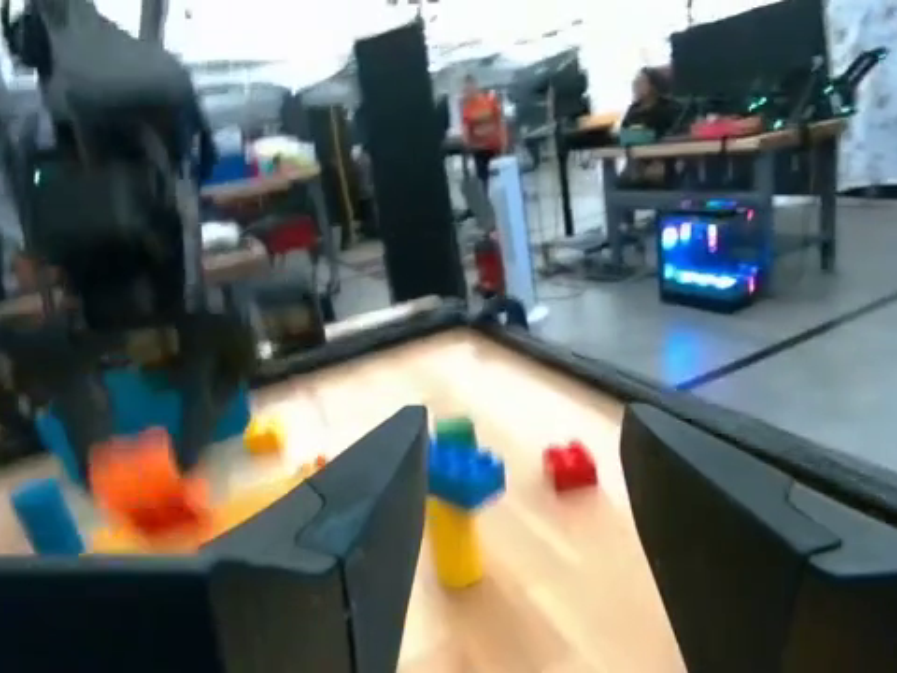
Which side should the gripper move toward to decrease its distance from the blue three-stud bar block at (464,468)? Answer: left
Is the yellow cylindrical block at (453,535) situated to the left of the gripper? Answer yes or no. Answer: yes
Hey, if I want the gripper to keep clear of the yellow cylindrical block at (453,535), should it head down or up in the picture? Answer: up
